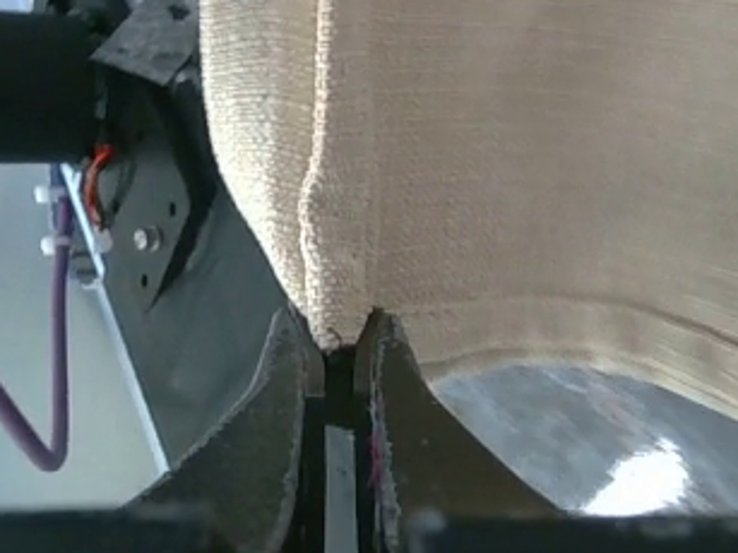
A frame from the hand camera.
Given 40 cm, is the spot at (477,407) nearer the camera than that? Yes.
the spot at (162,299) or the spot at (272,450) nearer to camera The spot at (272,450).
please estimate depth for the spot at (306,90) 13.5 cm.
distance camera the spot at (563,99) 16.8 cm.
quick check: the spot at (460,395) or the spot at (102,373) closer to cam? The spot at (460,395).
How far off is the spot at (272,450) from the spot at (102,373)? 36.0 cm.
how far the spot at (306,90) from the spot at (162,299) 24.7 cm.
